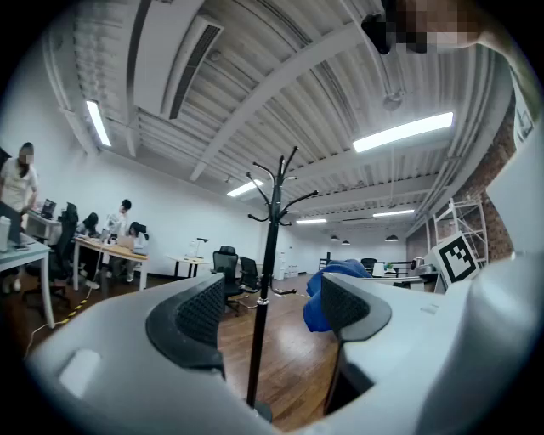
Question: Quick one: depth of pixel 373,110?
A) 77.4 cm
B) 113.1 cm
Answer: B

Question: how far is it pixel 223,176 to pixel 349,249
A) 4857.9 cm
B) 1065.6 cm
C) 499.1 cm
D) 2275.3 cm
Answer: C

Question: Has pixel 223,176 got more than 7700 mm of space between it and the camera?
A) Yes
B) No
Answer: B

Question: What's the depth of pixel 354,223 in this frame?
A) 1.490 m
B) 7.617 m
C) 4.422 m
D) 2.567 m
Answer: C

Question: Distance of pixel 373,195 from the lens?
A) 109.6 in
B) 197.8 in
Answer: A

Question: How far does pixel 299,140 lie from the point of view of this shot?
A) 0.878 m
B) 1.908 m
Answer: B

